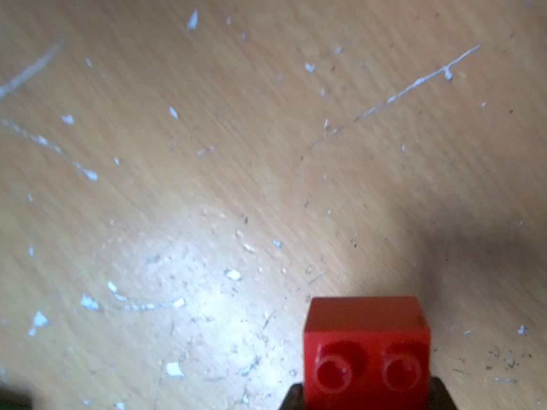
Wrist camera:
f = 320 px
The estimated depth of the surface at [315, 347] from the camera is 0.076 m.
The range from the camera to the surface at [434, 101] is 0.130 m.
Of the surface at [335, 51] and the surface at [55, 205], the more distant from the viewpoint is the surface at [55, 205].
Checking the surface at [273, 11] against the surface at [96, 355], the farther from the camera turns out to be the surface at [96, 355].
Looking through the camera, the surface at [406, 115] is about 0.134 m away.
